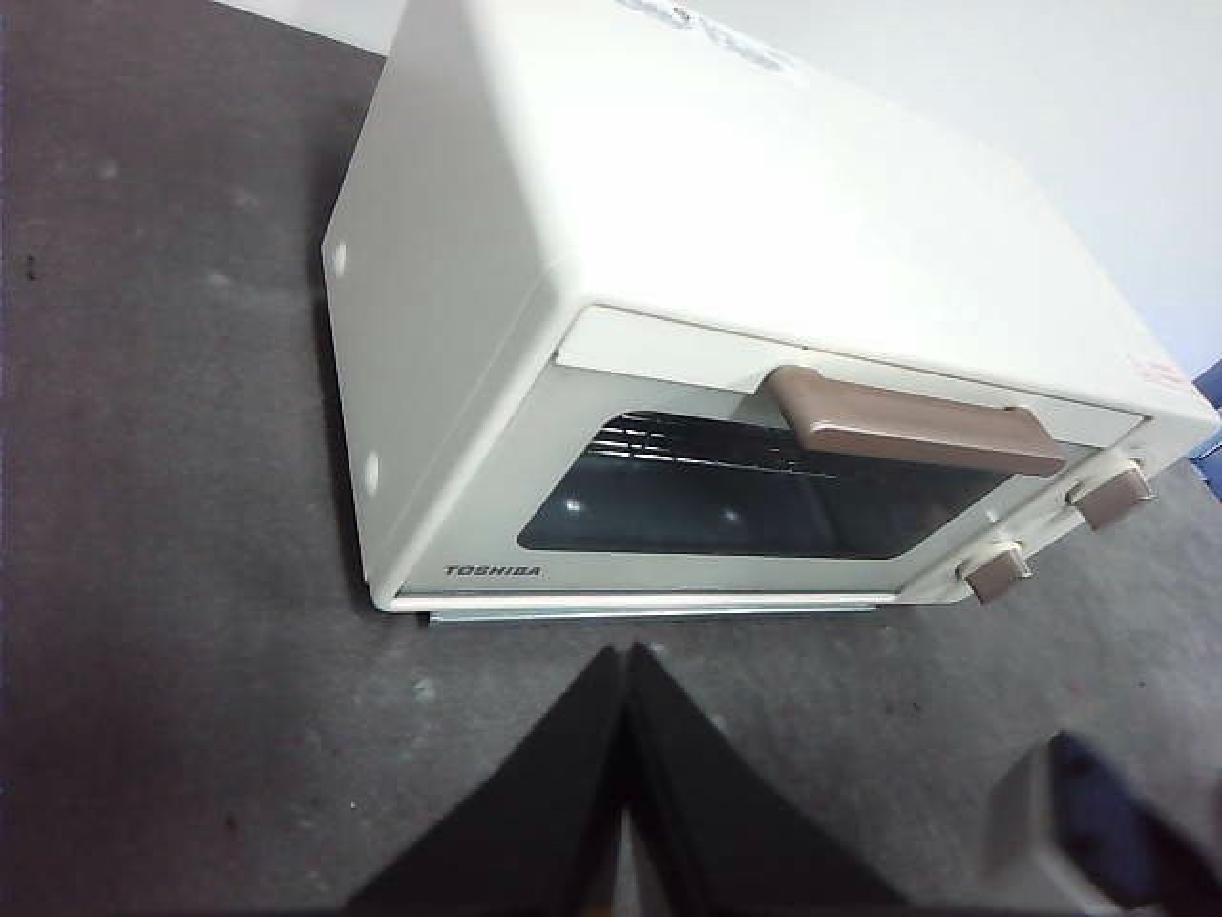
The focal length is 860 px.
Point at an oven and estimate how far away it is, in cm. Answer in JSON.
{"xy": [631, 251], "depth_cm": 24.3}
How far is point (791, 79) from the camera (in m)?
0.41
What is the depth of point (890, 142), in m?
0.42
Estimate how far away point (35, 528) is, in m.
0.32
